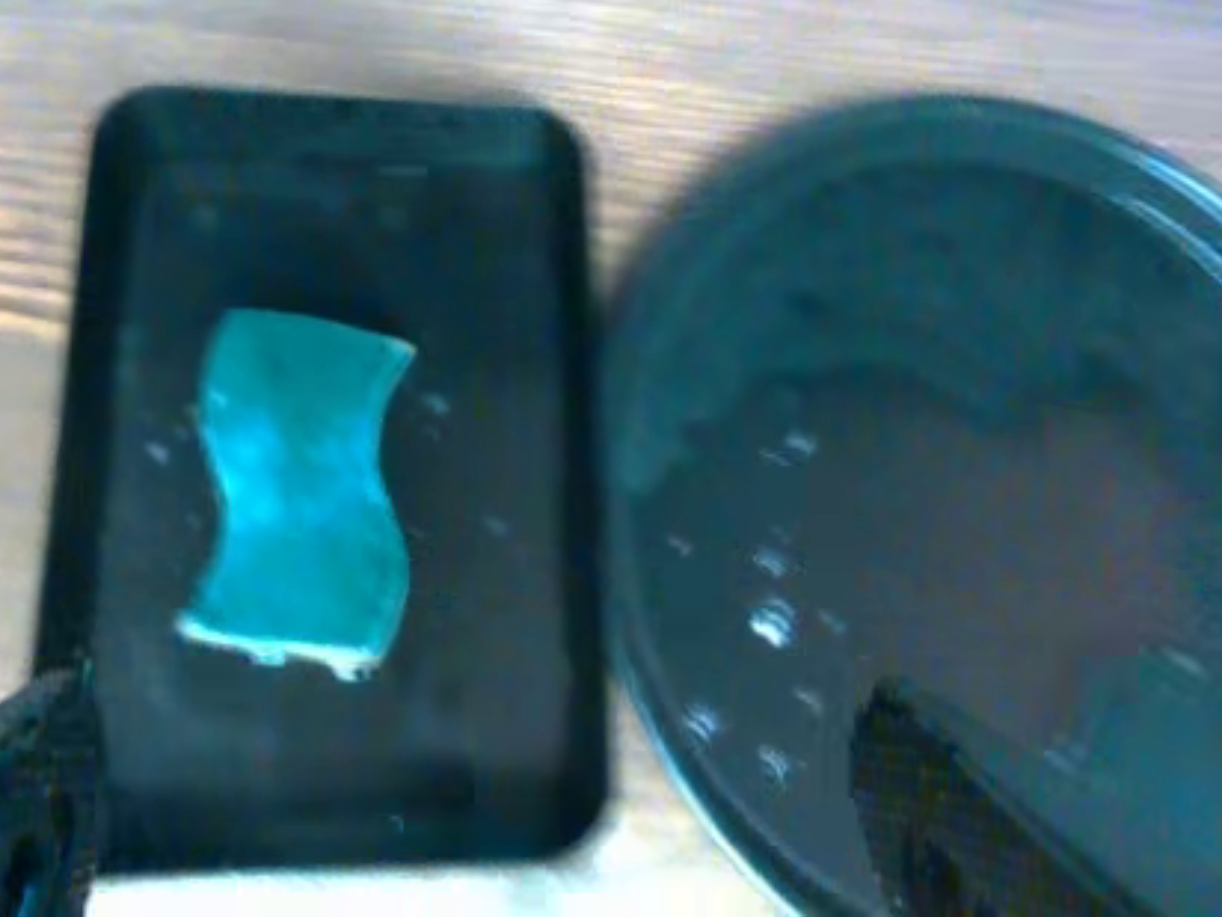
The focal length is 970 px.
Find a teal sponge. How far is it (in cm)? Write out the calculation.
Position in the image: (301, 529)
Edge pixels: (285, 659), (322, 317)
Size in the image = √((322 − 285)² + (659 − 317)²) = 344 px
True size ≈ 11.7 cm
Distance = focal length × true size ÷ size in the image = 970 × 11.7 ÷ 344 = 33.0 cm
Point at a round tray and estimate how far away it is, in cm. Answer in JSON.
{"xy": [1012, 503], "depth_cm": 39.0}
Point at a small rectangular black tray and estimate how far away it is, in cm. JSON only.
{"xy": [535, 443], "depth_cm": 37.5}
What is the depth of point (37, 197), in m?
0.381
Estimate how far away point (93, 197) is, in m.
0.350
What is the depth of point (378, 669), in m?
0.345
